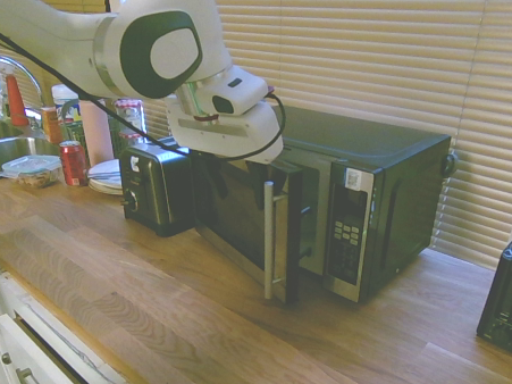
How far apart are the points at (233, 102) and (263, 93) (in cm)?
4.8
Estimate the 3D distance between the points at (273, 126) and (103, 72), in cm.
21.4
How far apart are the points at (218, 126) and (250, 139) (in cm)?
5.9
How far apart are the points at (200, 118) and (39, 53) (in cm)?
20.2
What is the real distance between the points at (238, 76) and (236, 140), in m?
0.08
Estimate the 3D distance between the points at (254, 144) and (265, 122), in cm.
3.4
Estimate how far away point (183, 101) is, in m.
0.59
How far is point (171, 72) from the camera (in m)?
0.49
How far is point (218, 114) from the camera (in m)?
0.59
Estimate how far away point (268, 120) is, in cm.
58.4
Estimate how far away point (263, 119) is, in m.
0.58
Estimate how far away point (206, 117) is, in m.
0.61
